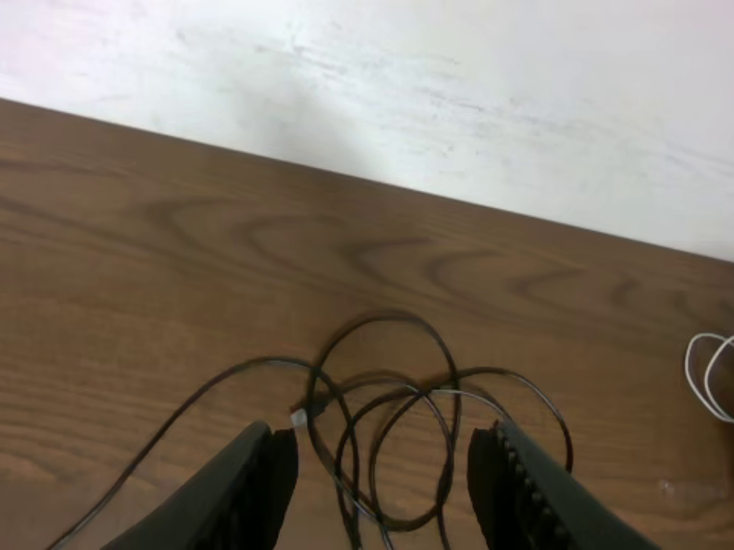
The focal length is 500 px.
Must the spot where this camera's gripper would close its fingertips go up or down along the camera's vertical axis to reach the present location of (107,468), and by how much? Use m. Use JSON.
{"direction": "down", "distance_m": 0.118}

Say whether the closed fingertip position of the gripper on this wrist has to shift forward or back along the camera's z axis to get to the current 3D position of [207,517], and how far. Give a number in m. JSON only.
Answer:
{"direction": "back", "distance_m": 0.033}

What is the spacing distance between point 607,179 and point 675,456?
309 millimetres

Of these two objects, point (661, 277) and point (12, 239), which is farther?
point (661, 277)

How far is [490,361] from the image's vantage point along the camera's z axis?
51.5 centimetres

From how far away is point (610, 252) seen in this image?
625 millimetres

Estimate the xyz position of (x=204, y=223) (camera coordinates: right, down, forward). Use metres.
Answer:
(-0.166, -0.052, 0.512)

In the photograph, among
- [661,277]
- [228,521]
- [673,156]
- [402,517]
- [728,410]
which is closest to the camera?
[228,521]

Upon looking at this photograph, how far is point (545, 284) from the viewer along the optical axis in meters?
0.577

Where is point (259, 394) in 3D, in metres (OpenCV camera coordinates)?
(-0.096, 0.107, 0.447)

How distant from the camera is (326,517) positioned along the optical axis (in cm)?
41.4

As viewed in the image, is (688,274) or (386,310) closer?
(386,310)

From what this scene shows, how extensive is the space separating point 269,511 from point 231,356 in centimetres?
38.0

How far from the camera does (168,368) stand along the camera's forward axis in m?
0.440

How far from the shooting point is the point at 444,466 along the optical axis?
45.4 centimetres

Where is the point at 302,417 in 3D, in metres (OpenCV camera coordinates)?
(-0.057, 0.127, 0.443)

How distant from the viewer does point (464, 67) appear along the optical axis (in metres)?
0.443

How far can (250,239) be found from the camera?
51.6 cm

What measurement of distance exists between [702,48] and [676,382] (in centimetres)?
35.9

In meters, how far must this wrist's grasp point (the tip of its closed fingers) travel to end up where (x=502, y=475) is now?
0.023

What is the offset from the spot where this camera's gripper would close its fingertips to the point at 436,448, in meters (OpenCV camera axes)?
(0.063, 0.128, 0.366)

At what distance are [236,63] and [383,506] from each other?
0.419 metres

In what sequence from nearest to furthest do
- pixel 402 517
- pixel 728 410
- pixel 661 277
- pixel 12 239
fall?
pixel 402 517
pixel 12 239
pixel 728 410
pixel 661 277

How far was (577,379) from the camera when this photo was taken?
0.529 meters

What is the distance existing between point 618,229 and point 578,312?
0.143m

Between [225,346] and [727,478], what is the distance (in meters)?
0.542

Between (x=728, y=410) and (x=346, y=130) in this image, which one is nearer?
(x=346, y=130)
